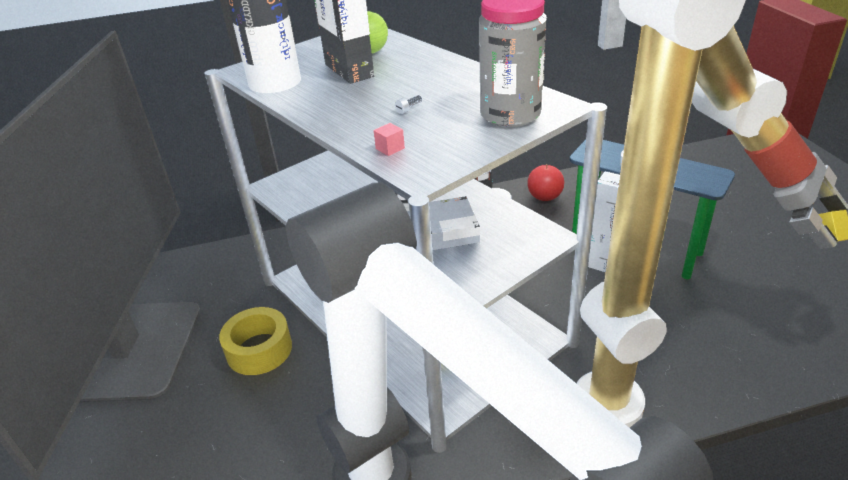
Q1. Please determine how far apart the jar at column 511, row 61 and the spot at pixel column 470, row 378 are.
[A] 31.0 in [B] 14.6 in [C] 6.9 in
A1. [B]

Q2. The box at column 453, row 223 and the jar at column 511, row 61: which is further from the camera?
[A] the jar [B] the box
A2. [B]

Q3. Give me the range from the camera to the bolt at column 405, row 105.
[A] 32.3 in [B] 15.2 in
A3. [A]

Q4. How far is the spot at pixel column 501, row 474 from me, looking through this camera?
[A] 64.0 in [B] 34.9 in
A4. [B]

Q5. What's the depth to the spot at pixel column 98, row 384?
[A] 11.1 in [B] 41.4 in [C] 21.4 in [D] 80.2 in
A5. [B]

